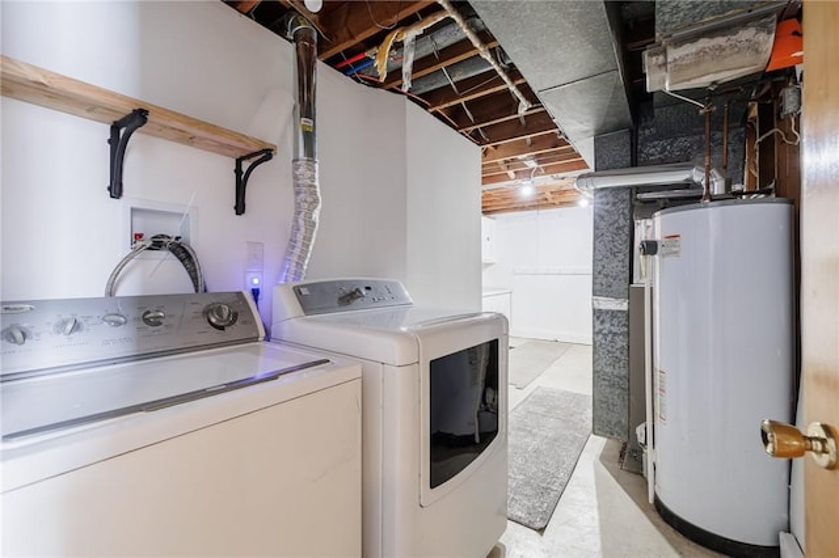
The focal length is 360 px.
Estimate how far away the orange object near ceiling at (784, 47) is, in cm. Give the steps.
Edges: (784, 19), (784, 69)
Real size ~ 20.6 cm
Apparent size = 69 - 19 = 50 px
Depth = focal length * real size / apparent size = 360 * 20.6 / 50 = 148.3 cm
